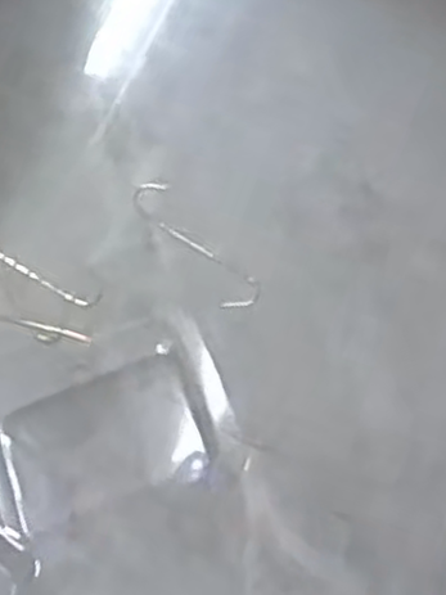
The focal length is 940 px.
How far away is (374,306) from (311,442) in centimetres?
5.5

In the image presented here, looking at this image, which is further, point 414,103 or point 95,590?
point 414,103

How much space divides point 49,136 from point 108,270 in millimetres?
62

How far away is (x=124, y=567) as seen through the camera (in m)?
0.337

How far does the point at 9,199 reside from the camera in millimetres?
370

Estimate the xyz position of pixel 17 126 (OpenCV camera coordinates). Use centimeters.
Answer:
(-8.3, -6.9, 37.7)

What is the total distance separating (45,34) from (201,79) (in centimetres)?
6.7

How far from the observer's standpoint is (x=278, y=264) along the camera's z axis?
358mm

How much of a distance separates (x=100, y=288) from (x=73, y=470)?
6.8 cm

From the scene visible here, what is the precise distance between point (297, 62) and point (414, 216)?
0.080 meters

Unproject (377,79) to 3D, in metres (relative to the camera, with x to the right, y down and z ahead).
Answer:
(0.062, -0.088, 0.378)

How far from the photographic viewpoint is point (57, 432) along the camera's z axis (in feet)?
1.146

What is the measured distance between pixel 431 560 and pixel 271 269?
0.383 ft

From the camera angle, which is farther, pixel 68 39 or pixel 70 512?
pixel 68 39

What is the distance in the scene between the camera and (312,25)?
0.384 m

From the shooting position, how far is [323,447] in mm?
345

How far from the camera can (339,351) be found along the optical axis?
351mm

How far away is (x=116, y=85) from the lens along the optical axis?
0.381m

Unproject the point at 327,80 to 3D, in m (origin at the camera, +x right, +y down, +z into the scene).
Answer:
(0.042, -0.088, 0.380)

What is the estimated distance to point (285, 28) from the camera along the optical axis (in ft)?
1.261
